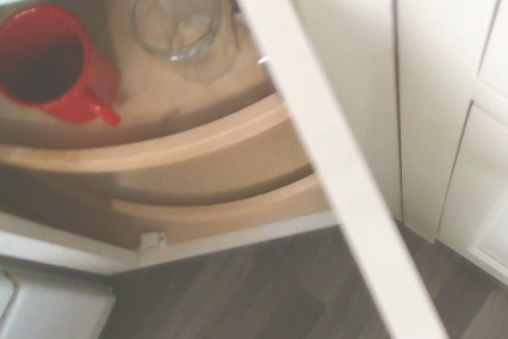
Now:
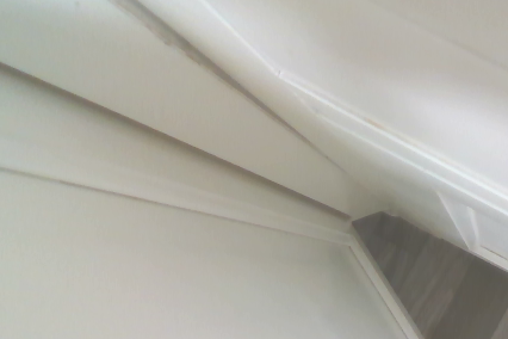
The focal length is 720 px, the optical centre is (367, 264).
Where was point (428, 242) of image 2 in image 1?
[423, 245]
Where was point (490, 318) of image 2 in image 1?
[468, 312]
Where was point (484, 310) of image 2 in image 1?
[463, 306]
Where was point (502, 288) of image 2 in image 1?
[480, 289]
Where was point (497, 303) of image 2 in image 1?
[475, 301]
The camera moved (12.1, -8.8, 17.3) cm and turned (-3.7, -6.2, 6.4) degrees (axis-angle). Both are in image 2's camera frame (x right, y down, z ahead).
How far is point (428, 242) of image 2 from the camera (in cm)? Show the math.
Match in image 1: (423, 245)
Lens distortion: small
With the camera's turn undone = (423, 245) rotated by (3.7, 6.2, -6.4) degrees = (497, 187)
Disparity in x = 497 - 428 = 69 px
Pixels from centre = 497 - 367 = 130 px
Depth = (focal length · move right - pixels from centre · move ahead) / disparity = (720 · 12.1 - 130 · 17.3) / 69 = (8712 - 2249) / 69 = 6463 / 69 = 93.7 cm
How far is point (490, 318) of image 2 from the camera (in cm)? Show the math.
Match in image 1: (468, 312)
Lens distortion: small
With the camera's turn undone = (468, 312) rotated by (3.7, 6.2, -6.4) degrees = (551, 250)
Disparity in y = 250 - 318 = -68 px
Pixels from centre = 250 - 264 = -14 px
Depth = (focal length · move down - pixels from centre · move ahead) / disparity = (720 · (-8.8) - (-14) · 17.3) / (-68) = (-6336 - (-242.2)) / (-68) = -6093.8 / (-68) = 89.6 cm
